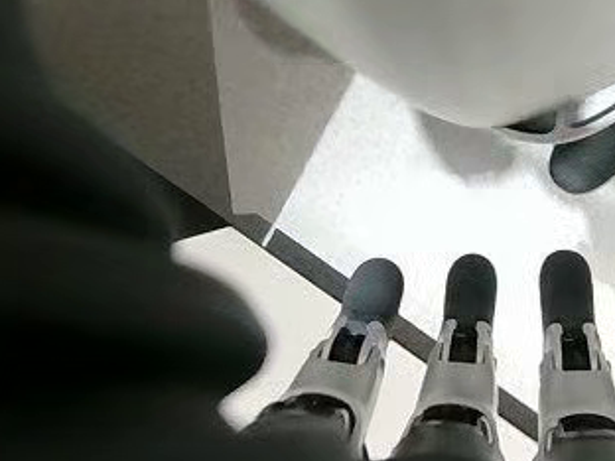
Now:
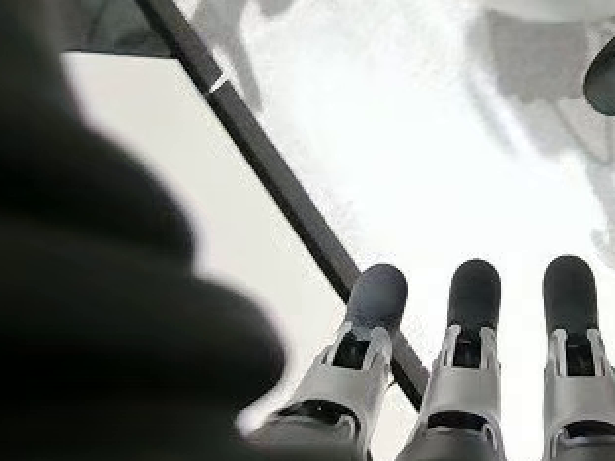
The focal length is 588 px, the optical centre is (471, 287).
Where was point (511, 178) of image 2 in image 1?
[569, 224]
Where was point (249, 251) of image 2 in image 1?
hidden
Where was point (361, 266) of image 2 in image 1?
hidden
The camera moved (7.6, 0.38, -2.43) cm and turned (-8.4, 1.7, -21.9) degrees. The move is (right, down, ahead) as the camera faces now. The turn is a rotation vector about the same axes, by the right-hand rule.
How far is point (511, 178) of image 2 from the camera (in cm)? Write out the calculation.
Match in image 1: (569, 224)
Lens distortion: small
Corrected for the turn = (569, 224) rotated by (8.4, -1.7, 21.9) degrees = (587, 177)
Disparity in x = 587 - 511 = 76 px
Pixels from centre = 587 - 471 = 116 px
Depth = (focal length * move right - pixels from centre * move ahead) / disparity = (588 * 7.6 - 116 * (-2.43)) / 76 = (4468.8 - (-281.88)) / 76 = 4750.68 / 76 = 62.5 cm
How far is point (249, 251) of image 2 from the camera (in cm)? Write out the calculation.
Match in image 1: hidden, so can't triangulate
Depth: about 54.7 cm
